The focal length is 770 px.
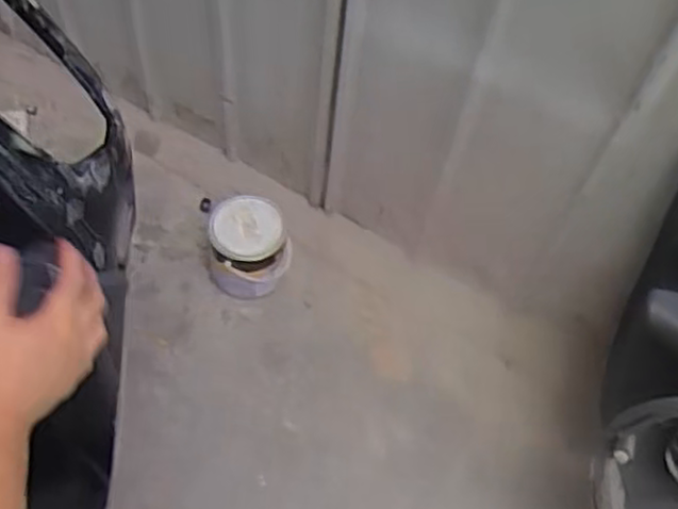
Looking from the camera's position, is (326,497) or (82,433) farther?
(326,497)

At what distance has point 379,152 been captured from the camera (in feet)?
5.24

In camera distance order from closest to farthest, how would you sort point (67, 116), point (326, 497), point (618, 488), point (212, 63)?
point (618, 488), point (326, 497), point (212, 63), point (67, 116)

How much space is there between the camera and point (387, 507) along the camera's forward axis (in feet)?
4.77

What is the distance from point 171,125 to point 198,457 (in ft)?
2.77

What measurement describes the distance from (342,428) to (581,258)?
1.854 ft

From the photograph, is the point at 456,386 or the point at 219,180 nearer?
the point at 456,386

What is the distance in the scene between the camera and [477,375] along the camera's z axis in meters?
1.58

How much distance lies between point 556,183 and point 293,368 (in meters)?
0.65

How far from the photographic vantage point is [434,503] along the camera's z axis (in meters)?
1.45

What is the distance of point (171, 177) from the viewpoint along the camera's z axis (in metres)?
1.92

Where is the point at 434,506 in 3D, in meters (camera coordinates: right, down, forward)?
(0.178, 0.468, 1.449)

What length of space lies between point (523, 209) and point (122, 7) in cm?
100.8

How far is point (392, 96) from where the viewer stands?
1457mm

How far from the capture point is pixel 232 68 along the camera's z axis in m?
1.65

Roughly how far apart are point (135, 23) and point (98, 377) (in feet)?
3.95

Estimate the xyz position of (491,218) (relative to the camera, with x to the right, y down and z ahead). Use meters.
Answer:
(0.294, -0.069, 1.514)

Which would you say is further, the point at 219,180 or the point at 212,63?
the point at 219,180

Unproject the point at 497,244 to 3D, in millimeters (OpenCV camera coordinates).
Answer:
(312, -20, 1542)

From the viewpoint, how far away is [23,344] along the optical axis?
597 mm

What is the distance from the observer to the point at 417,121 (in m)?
1.47

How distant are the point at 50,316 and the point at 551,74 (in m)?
0.86

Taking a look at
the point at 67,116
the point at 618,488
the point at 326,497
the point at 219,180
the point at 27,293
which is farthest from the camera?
the point at 67,116
